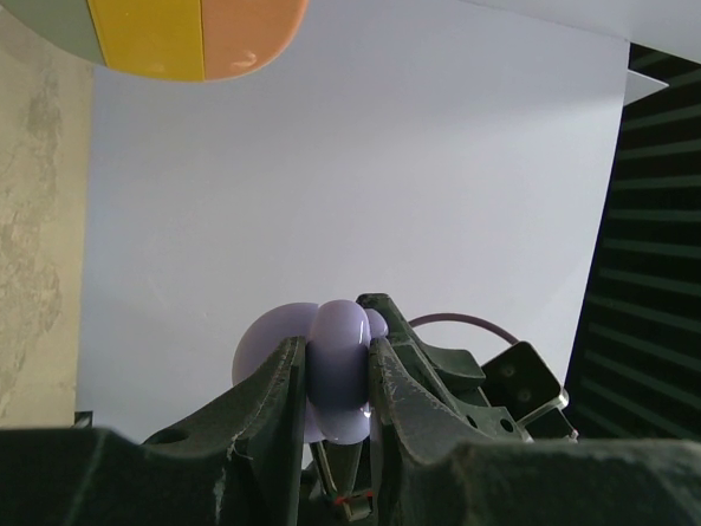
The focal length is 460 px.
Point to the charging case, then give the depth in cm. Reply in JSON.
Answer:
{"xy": [338, 364], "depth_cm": 13.7}

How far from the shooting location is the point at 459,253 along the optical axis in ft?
2.685

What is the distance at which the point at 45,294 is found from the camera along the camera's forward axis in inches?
21.38

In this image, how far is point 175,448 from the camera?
65mm

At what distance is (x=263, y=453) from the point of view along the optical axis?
0.249 feet

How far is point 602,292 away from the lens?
7.747 ft

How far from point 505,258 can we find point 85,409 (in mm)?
740

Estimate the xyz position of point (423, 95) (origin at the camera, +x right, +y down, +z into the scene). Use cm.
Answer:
(12.4, -28.3, 77.5)

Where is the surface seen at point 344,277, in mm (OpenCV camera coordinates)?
(-10, 24, 771)

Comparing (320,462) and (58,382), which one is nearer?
(320,462)

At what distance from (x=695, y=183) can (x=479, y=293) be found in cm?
171.5

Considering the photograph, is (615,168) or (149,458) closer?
(149,458)

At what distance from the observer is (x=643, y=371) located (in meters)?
2.161

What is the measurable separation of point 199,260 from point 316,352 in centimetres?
61.7

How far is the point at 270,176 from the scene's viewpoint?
0.727 metres

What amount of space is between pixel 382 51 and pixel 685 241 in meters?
1.898

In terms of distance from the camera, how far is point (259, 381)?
0.332 feet

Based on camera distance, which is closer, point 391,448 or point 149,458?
point 149,458
